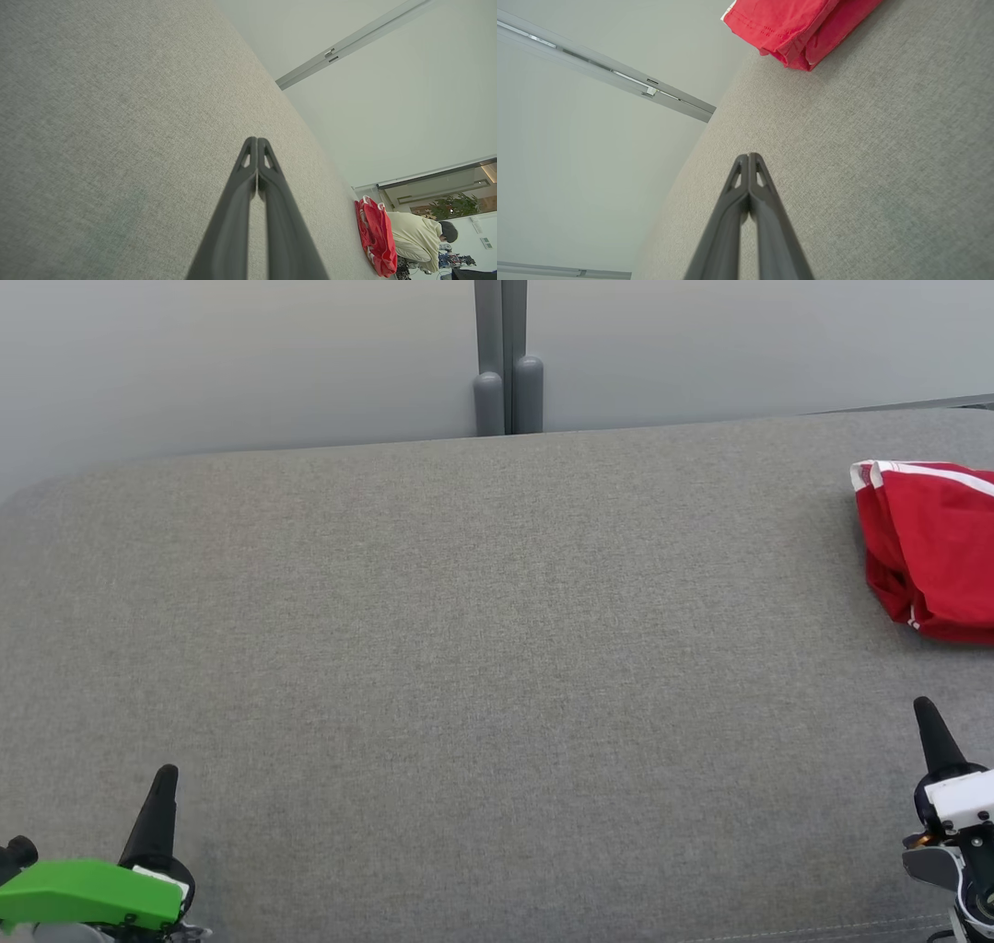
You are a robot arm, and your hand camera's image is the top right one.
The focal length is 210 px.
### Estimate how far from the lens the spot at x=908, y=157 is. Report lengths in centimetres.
That's 11.1 cm.

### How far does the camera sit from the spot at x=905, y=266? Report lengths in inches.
Its depth is about 4.0 in.

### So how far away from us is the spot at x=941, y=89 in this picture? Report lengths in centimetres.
Somewhere near 10.6 cm.

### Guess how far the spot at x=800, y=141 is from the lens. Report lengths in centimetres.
Approximately 17.8 cm.

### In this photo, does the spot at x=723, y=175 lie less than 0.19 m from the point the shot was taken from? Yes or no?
No.

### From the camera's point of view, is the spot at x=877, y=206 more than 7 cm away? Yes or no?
Yes.

